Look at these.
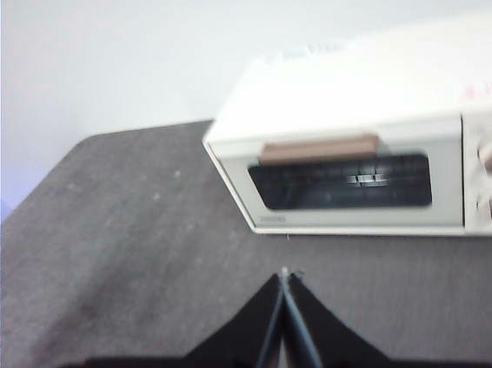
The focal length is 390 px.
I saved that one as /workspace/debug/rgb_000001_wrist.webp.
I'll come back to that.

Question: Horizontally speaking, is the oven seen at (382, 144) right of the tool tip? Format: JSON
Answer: {"answer": true}

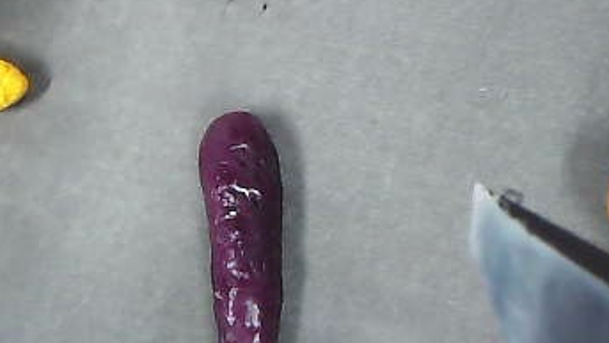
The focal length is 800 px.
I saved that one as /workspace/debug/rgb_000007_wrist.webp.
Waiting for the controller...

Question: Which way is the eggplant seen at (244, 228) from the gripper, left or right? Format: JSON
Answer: {"answer": "right"}

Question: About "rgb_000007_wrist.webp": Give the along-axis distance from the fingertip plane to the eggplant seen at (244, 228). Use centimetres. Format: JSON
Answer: {"answer_cm": 23.6}

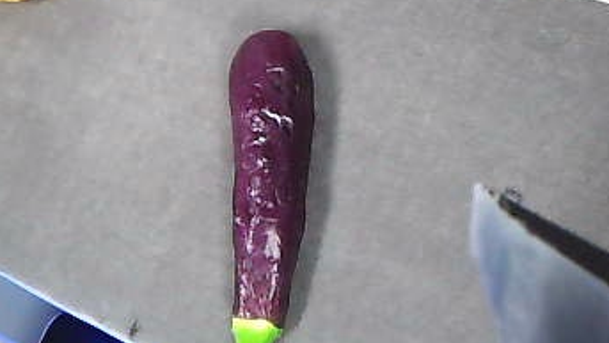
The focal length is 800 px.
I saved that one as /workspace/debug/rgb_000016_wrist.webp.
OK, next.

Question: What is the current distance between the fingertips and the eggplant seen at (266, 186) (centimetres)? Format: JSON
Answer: {"answer_cm": 25.7}

